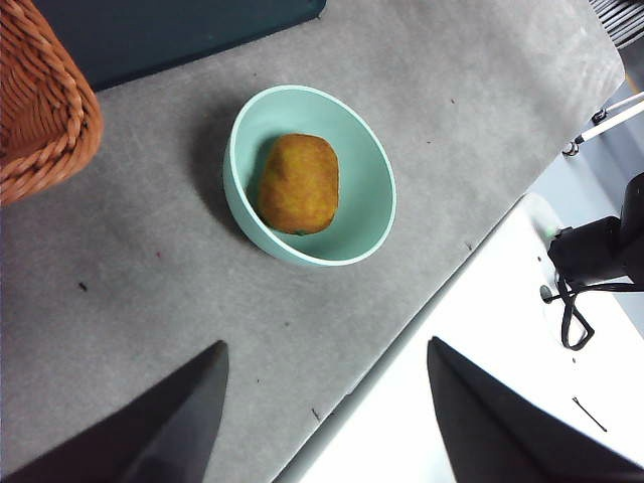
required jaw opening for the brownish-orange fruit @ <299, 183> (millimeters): 52
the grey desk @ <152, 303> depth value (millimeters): 262
